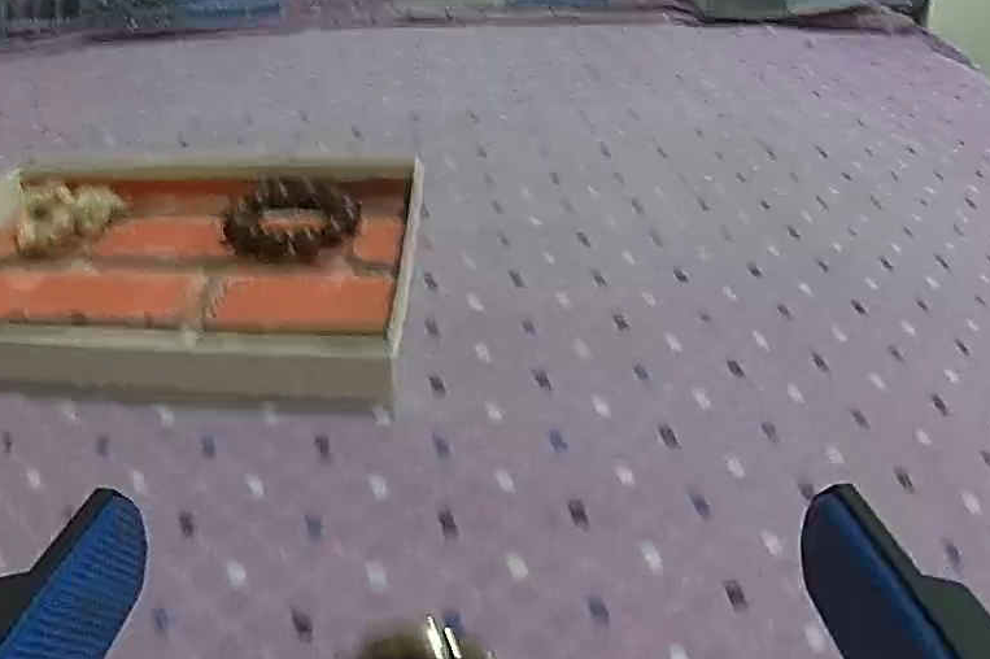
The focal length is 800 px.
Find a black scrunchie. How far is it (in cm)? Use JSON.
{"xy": [325, 199], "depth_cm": 56.2}
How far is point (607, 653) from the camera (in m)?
0.256
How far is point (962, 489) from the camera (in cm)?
31.6
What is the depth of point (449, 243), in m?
0.540
